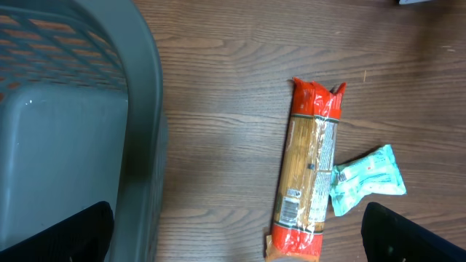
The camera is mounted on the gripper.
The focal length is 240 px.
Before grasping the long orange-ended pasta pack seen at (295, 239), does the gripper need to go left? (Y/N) N
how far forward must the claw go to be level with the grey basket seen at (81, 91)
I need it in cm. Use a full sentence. The along-axis distance from the fingertips to the grey basket seen at (81, 91) works out to 27.9 cm.
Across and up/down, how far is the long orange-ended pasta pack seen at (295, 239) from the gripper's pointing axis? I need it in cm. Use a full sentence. To center the long orange-ended pasta pack seen at (295, 239) on the tool axis, the gripper moves 9.9 cm right and 25.0 cm down.
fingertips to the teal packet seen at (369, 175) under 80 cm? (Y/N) Y
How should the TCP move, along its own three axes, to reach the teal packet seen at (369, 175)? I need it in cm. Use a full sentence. The hand-frame displacement from the fingertips to the teal packet seen at (369, 175) is 22.4 cm right, 16.4 cm down and 24.6 cm forward.
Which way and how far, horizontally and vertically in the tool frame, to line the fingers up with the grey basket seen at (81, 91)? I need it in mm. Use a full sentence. Aligning the claw with the grey basket seen at (81, 91) in the end effector's frame takes 233 mm left and 30 mm down.
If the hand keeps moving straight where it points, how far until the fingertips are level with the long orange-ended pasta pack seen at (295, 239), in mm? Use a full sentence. The along-axis distance from the fingertips to the long orange-ended pasta pack seen at (295, 239) works out to 192 mm.
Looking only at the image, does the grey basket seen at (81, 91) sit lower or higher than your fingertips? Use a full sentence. In the image, the grey basket seen at (81, 91) appears higher than the fingertips.
